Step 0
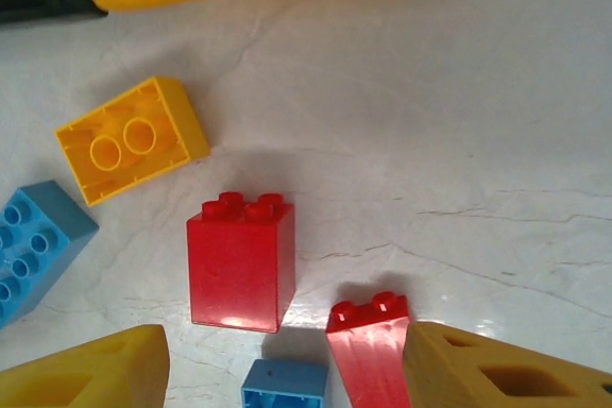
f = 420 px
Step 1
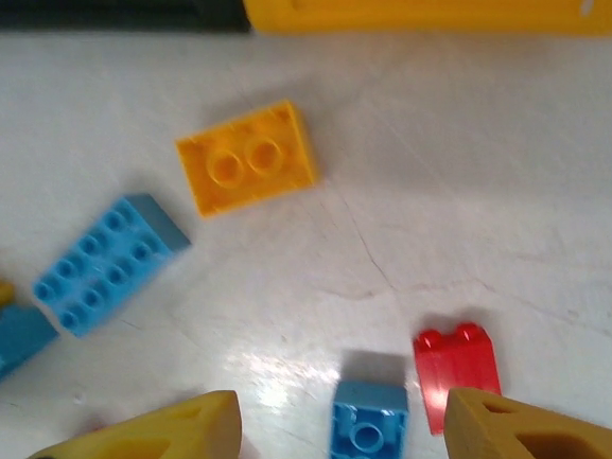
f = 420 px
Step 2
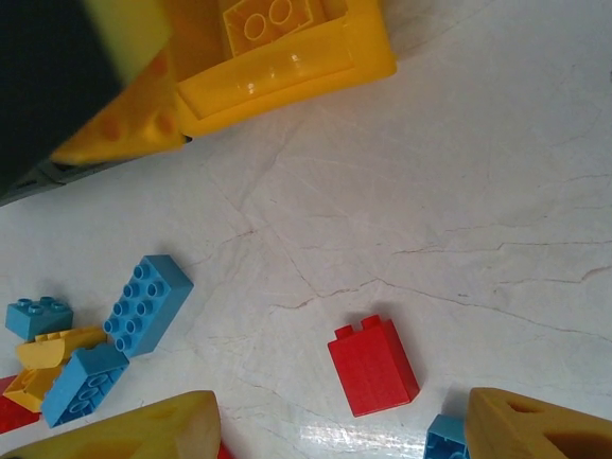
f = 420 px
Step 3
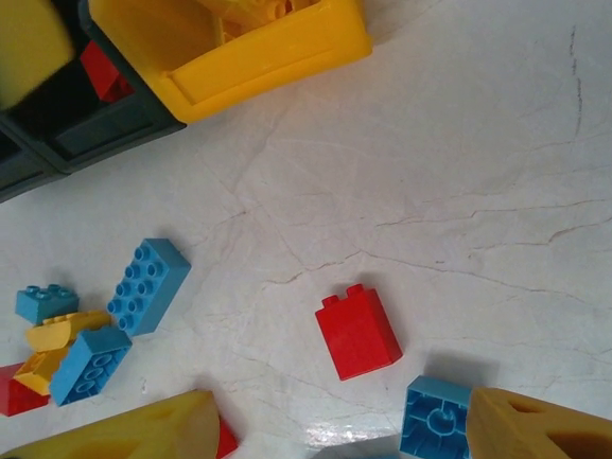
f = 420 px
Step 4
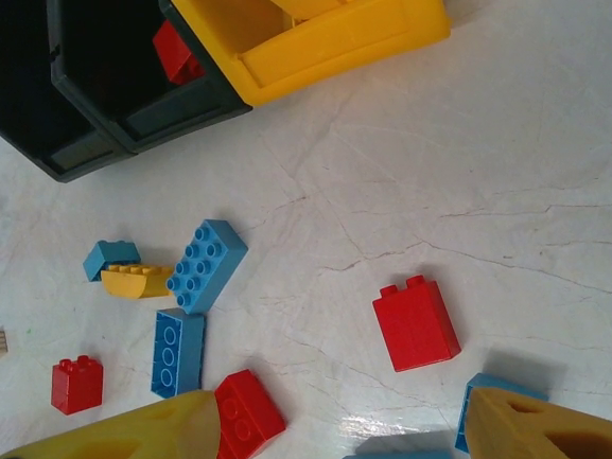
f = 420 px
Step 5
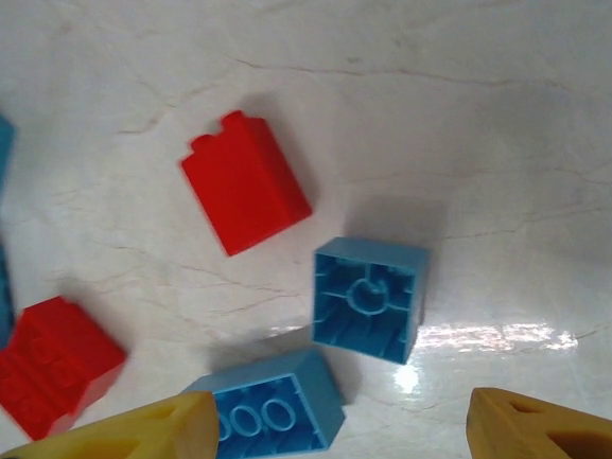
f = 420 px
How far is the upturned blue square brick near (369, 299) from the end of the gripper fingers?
~2.0 inches
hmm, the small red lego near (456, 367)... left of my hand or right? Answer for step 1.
right
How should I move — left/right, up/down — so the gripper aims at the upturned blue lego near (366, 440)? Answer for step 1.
0.5 inches right; 2.9 inches down
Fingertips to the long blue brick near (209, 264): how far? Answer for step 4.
~8.3 inches
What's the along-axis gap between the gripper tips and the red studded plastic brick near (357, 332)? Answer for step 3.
~4.0 inches
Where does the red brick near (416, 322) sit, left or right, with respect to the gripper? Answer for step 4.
right
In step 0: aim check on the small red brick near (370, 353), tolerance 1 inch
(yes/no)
no
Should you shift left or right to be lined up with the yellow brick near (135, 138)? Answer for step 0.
left
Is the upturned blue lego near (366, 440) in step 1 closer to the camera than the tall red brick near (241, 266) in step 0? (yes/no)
no
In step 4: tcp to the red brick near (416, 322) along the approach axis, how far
~4.0 inches
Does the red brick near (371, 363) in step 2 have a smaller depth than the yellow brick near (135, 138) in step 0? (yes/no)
no
